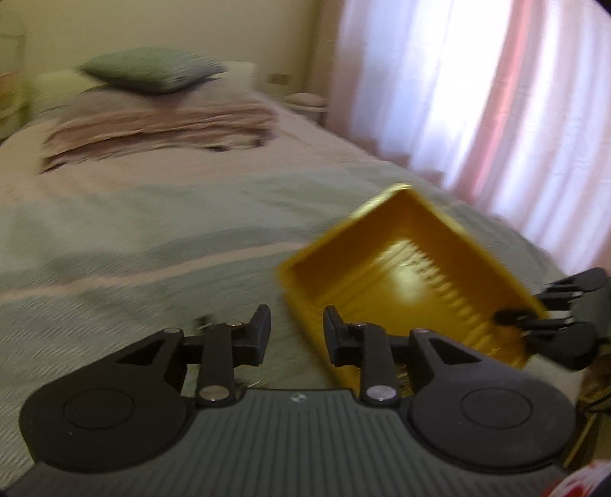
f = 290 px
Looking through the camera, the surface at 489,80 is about 90.5 centimetres away.
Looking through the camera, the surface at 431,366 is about 6.7 centimetres away.
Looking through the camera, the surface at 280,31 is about 167.5 centimetres away.
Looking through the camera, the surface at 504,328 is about 25.6 centimetres away.
